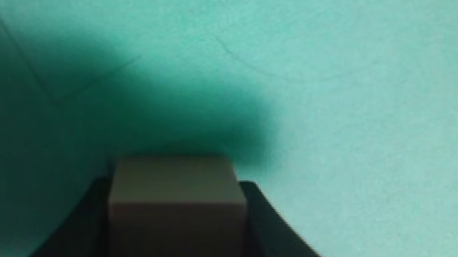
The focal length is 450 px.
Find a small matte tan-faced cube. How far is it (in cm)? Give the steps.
Location: (177, 206)
Endpoints: (111, 236), (243, 236)
Size in the image = 243 - 111 = 132 px
Real size ≈ 2.9 cm
Depth = focal length · real size / size in the image = 450 · 2.9 / 132 = 9.9 cm
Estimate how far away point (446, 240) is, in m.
0.137
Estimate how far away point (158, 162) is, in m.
0.121
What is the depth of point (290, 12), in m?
0.121
